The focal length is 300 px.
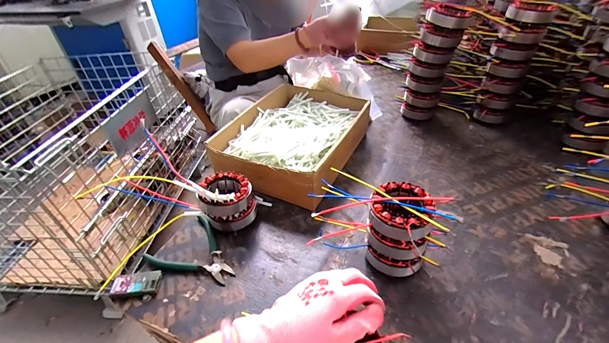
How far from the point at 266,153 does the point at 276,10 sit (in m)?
0.654

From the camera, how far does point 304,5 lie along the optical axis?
108.2cm

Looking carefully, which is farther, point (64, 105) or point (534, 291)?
point (64, 105)

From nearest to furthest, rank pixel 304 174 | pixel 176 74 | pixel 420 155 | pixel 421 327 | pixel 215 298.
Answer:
pixel 421 327 < pixel 215 298 < pixel 304 174 < pixel 420 155 < pixel 176 74

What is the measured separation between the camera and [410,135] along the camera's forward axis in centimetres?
74.4

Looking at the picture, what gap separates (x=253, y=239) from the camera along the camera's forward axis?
526 millimetres

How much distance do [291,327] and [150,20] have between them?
1.863m

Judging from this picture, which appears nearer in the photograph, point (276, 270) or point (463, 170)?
point (276, 270)

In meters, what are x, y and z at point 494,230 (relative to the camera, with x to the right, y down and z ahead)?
(0.317, 0.099, 0.508)

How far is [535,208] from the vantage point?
1.778 feet

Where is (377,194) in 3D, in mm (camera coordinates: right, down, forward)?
(102, 33, 425)

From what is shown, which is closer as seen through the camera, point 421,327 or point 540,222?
point 421,327

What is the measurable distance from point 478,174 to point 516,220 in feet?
0.413

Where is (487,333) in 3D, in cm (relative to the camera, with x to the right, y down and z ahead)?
(23.0, 20.3, 38.1)

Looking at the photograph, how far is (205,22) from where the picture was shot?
0.929 m

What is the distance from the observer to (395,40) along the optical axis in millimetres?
1215

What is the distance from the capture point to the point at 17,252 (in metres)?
1.080

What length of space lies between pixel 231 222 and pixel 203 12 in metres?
0.718

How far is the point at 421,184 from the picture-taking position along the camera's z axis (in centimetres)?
60.8

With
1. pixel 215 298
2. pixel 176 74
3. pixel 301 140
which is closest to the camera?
pixel 215 298

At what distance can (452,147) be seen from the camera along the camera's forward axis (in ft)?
2.290

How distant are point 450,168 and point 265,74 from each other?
68.9cm

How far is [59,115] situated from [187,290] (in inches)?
55.41
